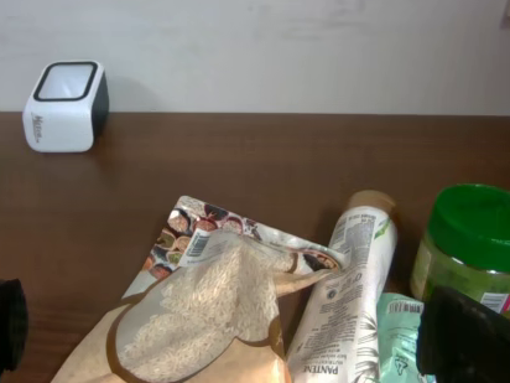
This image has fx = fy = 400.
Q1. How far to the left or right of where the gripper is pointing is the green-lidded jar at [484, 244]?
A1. 16.0 cm to the right

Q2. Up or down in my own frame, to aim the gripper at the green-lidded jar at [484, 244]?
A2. down

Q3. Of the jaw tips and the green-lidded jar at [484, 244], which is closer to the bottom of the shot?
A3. the jaw tips

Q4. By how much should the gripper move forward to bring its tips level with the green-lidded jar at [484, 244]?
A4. 12.5 cm

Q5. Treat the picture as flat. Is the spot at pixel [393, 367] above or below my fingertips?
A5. below

